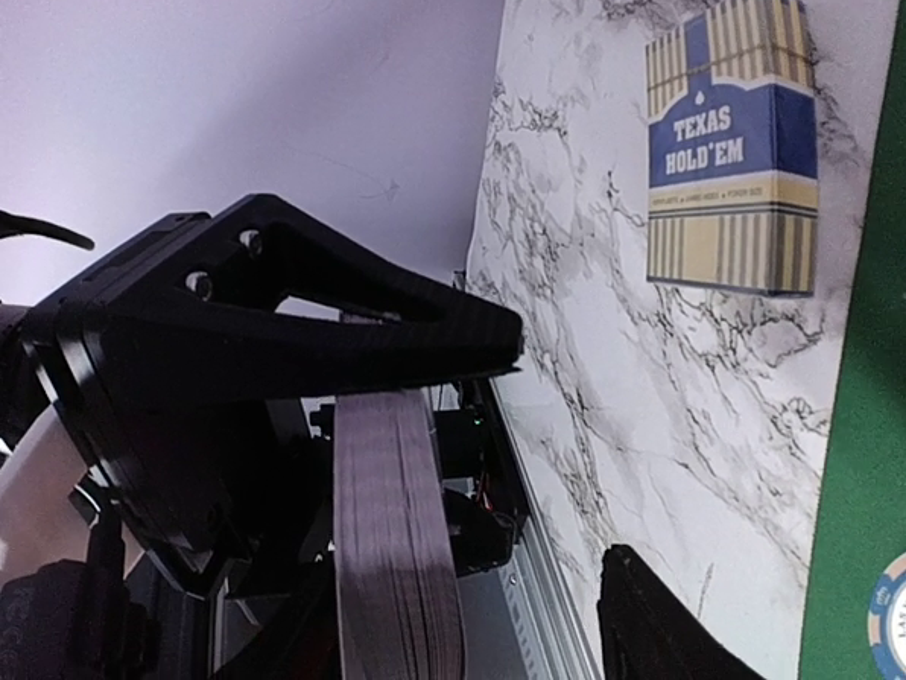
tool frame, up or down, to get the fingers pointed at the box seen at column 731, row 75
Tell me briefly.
The gripper should go up.
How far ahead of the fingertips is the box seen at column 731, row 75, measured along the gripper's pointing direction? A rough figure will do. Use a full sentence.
The gripper's remaining advance to be level with the box seen at column 731, row 75 is 9 centimeters.
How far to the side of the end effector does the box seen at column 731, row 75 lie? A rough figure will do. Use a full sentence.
The horizontal offset in the image from the tool tip to the box seen at column 731, row 75 is 7 centimeters right.
